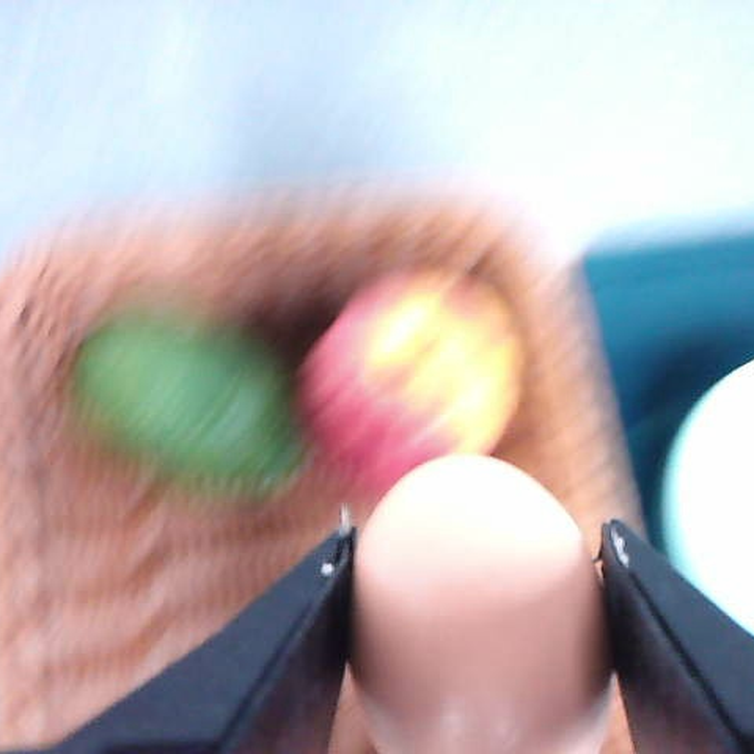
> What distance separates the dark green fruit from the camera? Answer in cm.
23.5
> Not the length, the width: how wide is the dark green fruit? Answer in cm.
5.1
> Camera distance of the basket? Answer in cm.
24.9
